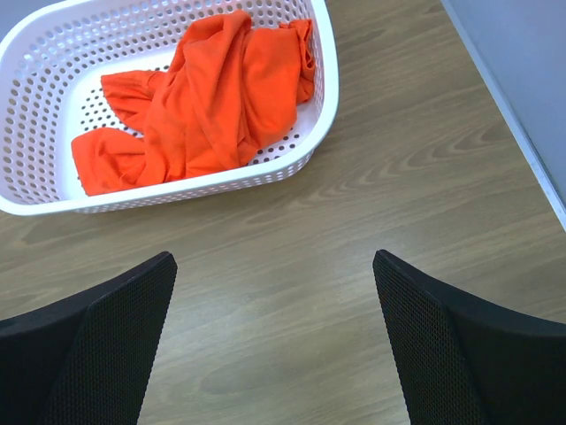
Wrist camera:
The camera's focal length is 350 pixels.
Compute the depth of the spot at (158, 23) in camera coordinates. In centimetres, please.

40.3 centimetres

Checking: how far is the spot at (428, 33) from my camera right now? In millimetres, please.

393 millimetres

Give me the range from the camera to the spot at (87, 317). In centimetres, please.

8.6 centimetres

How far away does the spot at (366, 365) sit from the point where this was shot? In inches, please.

12.4 inches

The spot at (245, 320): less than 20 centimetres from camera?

Nope

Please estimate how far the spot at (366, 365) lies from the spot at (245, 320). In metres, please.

0.121 metres

